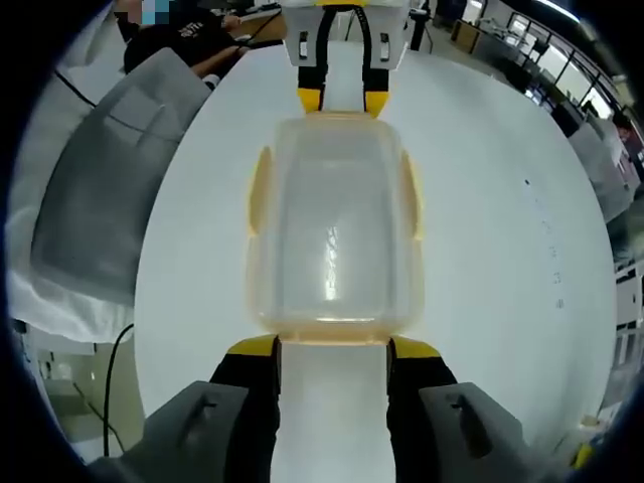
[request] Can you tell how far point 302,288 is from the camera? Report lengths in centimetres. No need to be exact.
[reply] 18 cm.
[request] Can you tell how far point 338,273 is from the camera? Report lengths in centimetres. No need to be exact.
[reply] 18 cm.
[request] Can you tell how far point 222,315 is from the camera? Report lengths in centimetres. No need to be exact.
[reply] 18 cm.
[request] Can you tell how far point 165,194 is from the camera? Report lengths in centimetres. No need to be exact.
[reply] 22 cm.
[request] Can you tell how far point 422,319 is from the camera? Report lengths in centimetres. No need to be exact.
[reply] 18 cm.
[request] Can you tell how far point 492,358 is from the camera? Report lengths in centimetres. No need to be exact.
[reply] 16 cm.
